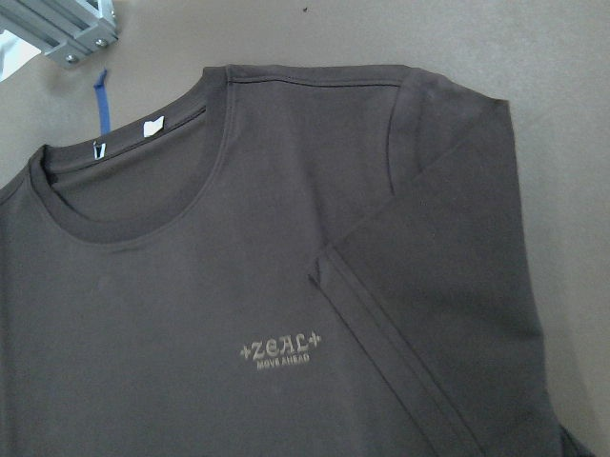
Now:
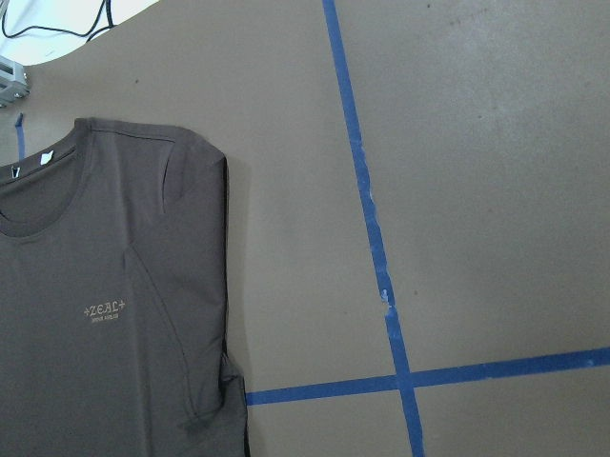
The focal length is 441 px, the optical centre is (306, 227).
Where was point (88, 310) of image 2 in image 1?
[247, 350]
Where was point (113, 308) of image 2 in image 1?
[298, 346]
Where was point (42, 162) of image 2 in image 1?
[145, 133]
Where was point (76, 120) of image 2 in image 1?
[205, 69]
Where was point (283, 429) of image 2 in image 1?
out of view
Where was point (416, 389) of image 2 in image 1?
out of view
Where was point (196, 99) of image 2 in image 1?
[422, 25]
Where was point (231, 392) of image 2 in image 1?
out of view
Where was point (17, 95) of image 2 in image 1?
[100, 43]
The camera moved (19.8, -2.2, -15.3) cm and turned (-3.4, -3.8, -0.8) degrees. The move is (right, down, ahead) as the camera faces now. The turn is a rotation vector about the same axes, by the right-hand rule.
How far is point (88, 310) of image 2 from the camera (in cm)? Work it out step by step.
Same point in image 1: (247, 350)
Lens distortion: small
Without the rotation = (247, 350) rotated by (3.4, 3.8, 0.8) degrees = (276, 321)
Parallax in x = 276 − 88 = 188 px
Pixels from centre = 276 − 306 = -30 px
Depth = (focal length × move right − pixels from centre × move ahead) ÷ parallax = (441 × 19.8 − (-30) × (-15.3)) ÷ 188 = (8731.8 − 459) ÷ 188 = 8272.8 ÷ 188 = 44.0 cm
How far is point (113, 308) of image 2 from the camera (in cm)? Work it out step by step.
Same point in image 1: (298, 346)
Lens distortion: small
Without the rotation = (298, 346) rotated by (3.4, 3.8, 0.8) degrees = (326, 318)
Parallax in x = 326 − 113 = 213 px
Pixels from centre = 326 − 306 = 20 px
Depth = (focal length × move right − pixels from centre × move ahead) ÷ parallax = (441 × 19.8 − 20 × (-15.3)) ÷ 213 = (8731.8 − (-306)) ÷ 213 = 9037.8 ÷ 213 = 42.4 cm
